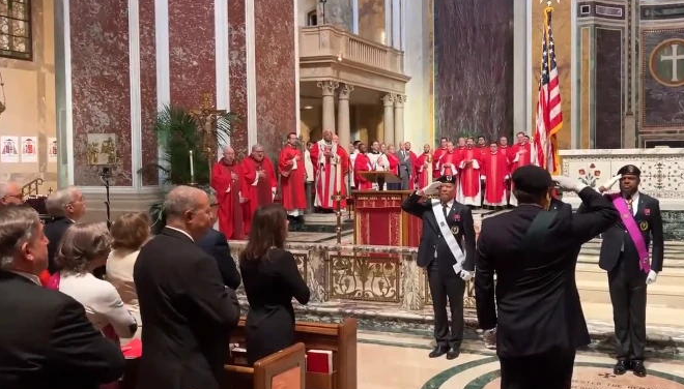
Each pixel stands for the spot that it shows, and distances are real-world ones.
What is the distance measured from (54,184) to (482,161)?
1169cm

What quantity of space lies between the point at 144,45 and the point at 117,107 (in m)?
1.13

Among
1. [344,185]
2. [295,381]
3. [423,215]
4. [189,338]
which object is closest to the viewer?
[189,338]

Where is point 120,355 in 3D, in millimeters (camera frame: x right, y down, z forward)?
(-681, 497, 2269)

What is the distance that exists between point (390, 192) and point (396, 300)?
2.35 m

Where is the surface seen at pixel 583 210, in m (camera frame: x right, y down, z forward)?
(1.11, 0.07, 3.27)

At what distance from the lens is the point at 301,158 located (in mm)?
13624

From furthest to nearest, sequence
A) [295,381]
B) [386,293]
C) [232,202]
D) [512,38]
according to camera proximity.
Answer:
[512,38]
[232,202]
[386,293]
[295,381]

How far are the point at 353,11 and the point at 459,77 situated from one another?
348cm

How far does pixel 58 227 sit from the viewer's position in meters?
4.49

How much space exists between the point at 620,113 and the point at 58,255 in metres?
16.6

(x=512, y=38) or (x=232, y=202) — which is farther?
(x=512, y=38)

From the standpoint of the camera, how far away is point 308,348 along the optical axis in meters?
4.20

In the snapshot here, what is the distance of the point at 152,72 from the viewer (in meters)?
12.2

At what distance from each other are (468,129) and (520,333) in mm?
16971

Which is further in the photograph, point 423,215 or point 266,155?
point 266,155

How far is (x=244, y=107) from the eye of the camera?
41.6ft

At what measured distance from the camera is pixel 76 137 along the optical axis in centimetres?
1259

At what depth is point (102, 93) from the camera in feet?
40.4

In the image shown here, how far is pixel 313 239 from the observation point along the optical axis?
1211cm

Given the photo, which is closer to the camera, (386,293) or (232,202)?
(386,293)

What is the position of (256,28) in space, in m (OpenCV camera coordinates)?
(-1.52, -2.97, 12.98)

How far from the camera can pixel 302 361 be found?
363cm
